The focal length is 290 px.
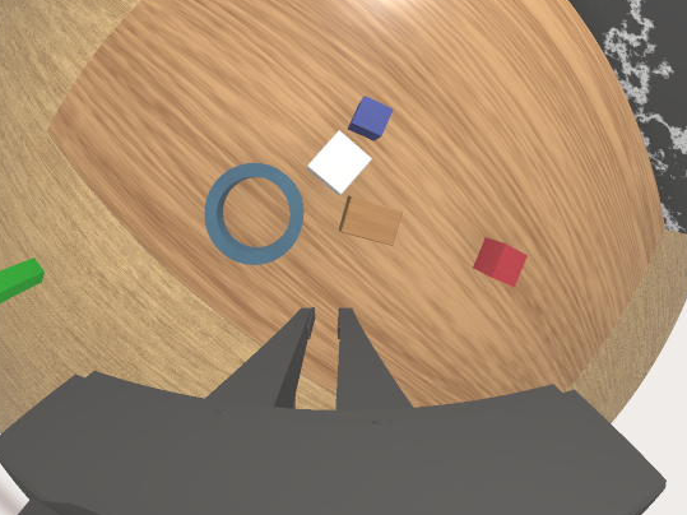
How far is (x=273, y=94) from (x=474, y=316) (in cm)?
37.9

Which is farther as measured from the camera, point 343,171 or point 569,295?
point 569,295

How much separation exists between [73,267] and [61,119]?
1195 mm

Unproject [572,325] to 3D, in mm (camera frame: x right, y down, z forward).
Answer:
(436, 131, 412)

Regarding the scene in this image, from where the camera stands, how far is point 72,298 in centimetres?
97.9

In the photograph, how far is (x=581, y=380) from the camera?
1.63 metres

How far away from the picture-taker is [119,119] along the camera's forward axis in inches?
9.59

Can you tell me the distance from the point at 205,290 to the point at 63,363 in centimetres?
179.7

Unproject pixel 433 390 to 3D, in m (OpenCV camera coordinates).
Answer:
(0.137, 0.204, 0.390)

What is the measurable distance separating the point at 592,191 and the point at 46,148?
1983mm

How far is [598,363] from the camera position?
162.9cm

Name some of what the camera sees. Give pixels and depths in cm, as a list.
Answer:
- block (370,221): 29.0 cm
- cube (370,119): 25.8 cm

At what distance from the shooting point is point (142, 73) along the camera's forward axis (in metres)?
0.23

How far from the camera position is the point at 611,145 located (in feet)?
1.10

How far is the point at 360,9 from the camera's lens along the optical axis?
9.86 inches

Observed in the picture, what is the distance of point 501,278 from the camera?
0.31 m
